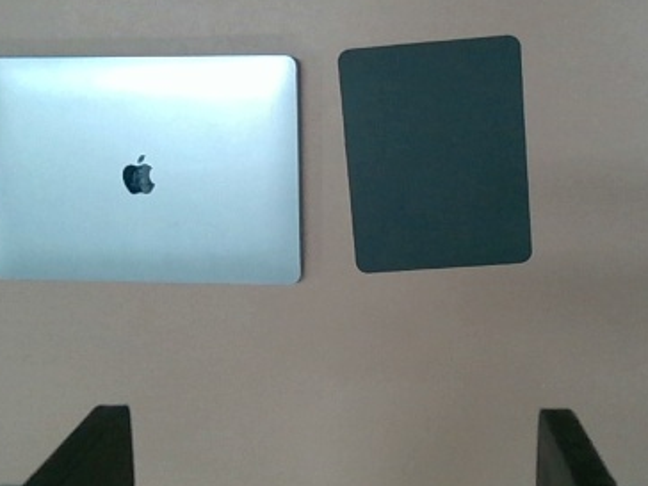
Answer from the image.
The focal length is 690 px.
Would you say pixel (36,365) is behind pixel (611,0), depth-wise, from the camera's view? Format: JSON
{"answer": true}

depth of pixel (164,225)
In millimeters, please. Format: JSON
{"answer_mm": 664}

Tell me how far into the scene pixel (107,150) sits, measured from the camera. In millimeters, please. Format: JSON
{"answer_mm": 655}

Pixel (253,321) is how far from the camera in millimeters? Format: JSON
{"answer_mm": 681}

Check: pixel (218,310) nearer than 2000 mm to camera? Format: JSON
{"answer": true}

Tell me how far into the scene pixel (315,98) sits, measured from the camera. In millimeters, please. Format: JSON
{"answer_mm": 626}

